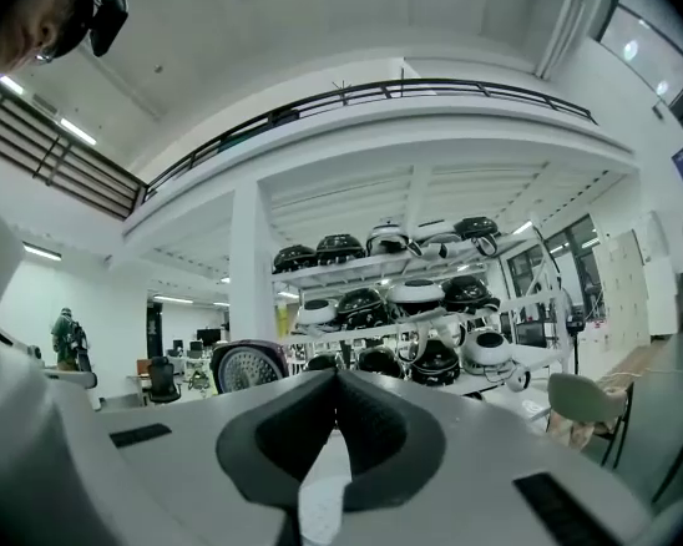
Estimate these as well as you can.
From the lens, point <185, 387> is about 3.89 m away.
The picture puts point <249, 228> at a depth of 1.25 m.
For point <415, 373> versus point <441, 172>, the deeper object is point <441, 172>.
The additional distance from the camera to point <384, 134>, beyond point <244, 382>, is 0.75 m.
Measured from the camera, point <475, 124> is 1.14 m away.
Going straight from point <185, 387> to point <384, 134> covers 6.94 m.
